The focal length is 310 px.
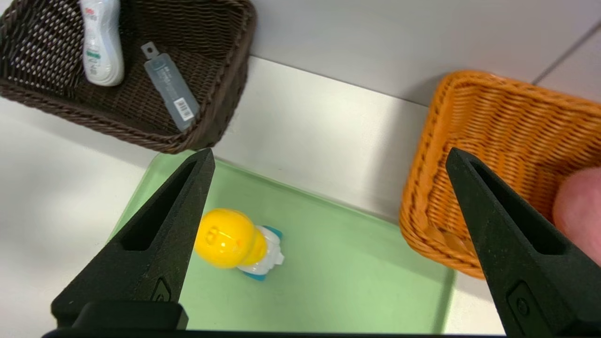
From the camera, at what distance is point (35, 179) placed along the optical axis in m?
0.399

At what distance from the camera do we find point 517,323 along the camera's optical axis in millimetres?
76

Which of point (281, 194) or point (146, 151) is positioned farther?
point (146, 151)

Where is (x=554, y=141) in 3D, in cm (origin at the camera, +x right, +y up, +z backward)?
(27.2, 3.2, -32.6)

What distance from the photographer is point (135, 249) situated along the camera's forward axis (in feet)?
0.257

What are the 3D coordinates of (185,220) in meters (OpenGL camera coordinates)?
(-0.035, -0.015, -0.090)

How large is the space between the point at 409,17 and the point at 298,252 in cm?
26.8

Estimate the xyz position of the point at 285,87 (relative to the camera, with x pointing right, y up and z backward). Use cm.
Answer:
(-2.4, 11.5, -42.0)

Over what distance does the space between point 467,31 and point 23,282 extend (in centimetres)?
55.3

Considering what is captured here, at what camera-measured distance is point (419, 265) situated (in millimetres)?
335

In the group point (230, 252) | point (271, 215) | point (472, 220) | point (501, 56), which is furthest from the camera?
point (271, 215)

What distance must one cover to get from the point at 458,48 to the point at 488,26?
3.4 cm

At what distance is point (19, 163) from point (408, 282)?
521 mm

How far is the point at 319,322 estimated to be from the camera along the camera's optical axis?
323mm

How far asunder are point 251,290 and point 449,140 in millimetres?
291

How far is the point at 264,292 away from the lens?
336 mm

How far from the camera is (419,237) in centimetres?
26.3

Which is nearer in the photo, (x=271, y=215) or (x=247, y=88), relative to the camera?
(x=271, y=215)

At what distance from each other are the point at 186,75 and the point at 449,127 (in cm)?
35.0

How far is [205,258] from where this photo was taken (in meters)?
0.250

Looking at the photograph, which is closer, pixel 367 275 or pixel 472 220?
pixel 472 220

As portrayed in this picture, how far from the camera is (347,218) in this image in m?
0.356

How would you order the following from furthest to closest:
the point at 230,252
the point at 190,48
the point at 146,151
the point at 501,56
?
the point at 190,48
the point at 146,151
the point at 501,56
the point at 230,252
